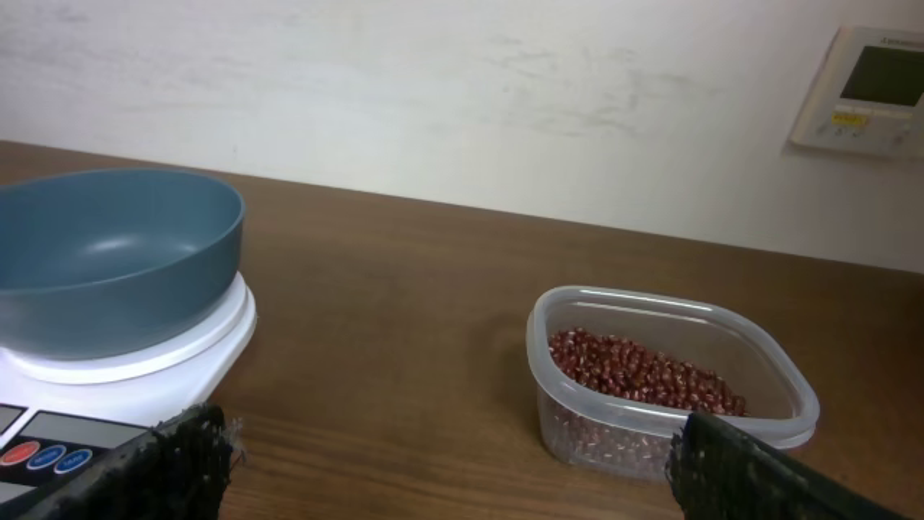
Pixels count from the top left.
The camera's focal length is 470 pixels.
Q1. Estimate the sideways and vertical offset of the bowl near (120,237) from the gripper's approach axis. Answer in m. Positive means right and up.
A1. (-0.262, -0.062)

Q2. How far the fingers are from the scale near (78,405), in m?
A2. 0.279

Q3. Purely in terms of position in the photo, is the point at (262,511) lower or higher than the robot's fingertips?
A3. lower

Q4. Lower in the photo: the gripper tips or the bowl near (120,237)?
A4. the gripper tips

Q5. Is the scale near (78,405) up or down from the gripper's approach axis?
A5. down

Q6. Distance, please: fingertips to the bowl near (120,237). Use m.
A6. 0.373

